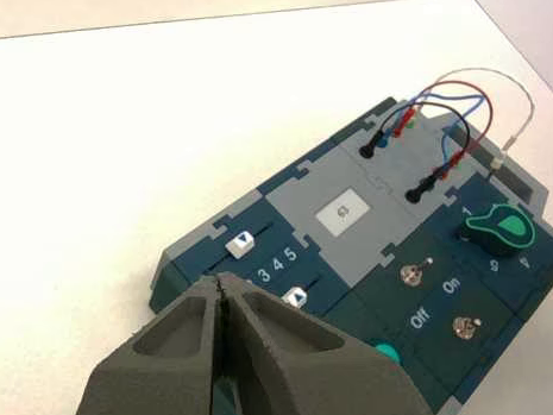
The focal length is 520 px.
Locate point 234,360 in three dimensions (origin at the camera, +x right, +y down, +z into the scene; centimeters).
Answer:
(-1.0, 3.6, 12.2)

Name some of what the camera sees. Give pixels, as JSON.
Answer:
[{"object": "green button", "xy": [388, 351]}]

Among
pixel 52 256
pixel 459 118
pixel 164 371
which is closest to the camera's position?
pixel 164 371

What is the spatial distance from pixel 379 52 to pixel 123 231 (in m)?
0.433

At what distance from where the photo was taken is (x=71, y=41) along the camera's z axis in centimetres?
54.0

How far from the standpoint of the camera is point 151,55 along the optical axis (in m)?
0.567

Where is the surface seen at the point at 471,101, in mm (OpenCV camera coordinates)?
(235, -131, 686)

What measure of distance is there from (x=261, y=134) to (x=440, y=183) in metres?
0.182

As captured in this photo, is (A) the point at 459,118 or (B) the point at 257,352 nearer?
(B) the point at 257,352

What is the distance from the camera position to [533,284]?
47.7 cm

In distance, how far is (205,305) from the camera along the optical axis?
112mm

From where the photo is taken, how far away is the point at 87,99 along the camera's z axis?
50.8 centimetres

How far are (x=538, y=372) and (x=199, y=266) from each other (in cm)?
36.7

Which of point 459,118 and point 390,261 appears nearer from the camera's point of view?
point 390,261

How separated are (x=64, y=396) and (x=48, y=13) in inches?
15.18

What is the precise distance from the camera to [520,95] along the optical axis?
0.773m

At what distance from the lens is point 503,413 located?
50.9 centimetres

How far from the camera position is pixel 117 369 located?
8.0 centimetres
